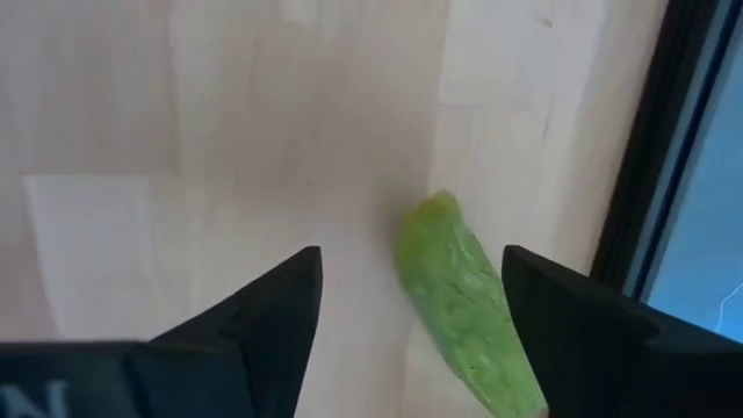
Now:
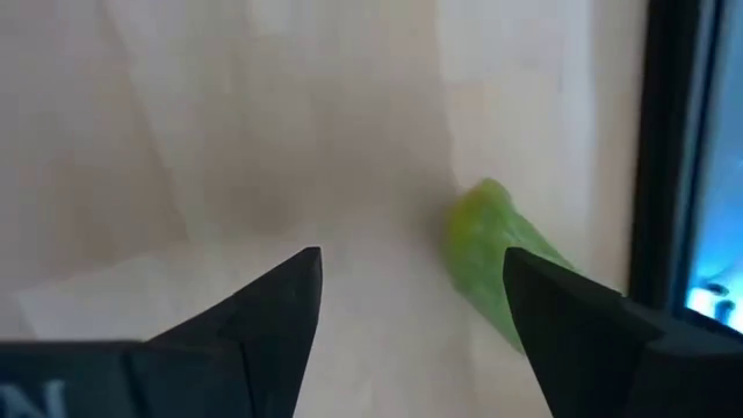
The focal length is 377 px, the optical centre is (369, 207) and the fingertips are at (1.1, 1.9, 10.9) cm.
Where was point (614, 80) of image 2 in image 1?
[599, 137]
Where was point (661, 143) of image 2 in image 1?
[631, 203]
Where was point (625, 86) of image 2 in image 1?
[608, 144]
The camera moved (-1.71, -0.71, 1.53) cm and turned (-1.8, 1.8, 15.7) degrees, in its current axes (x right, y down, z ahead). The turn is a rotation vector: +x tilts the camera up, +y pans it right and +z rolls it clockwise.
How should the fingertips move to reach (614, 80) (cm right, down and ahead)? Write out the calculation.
Same point in image 1: (599, 137)
Lens distortion: small
Corrected for the turn = (599, 137) rotated by (1.8, -1.8, -15.7) degrees = (556, 68)
Disparity in x = 556 − 614 = -58 px
Pixels from centre = 556 − 369 = 187 px
Depth = (focal length × move right − pixels from centre × move ahead) / disparity = (377 × (-1.71) − 187 × 1.53) / (-58) = (-644.67 − 286.11) / (-58) = -930.78 / (-58) = 16.0 cm
Right of the camera ≈ 10.5 cm
Down from the camera ≈ -5.5 cm
Offset = (right, down, depth) − fingertips = (10.5, -5.5, 16.0) − (1.1, 1.9, 10.9) = (9.4, -7.4, 5.1) cm
Would the fingertips close on that exact spot? no
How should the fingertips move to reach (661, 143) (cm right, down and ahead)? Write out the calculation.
Same point in image 1: (631, 203)
Lens distortion: small
Corrected for the turn = (631, 203) rotated by (1.8, -1.8, -15.7) degrees = (603, 124)
Disparity in x = 603 − 661 = -58 px
Pixels from centre = 603 − 369 = 234 px
Depth = (focal length × move right − pixels from centre × move ahead) / disparity = (377 × (-1.71) − 234 × 1.53) / (-58) = (-644.67 − 358.02) / (-58) = -1002.69 / (-58) = 17.3 cm
Right of the camera ≈ 13.6 cm
Down from the camera ≈ -3.0 cm
Offset = (right, down, depth) − fingertips = (13.6, -3.0, 17.3) − (1.1, 1.9, 10.9) = (12.5, -4.9, 6.4) cm
Would the fingertips close on that exact spot? no
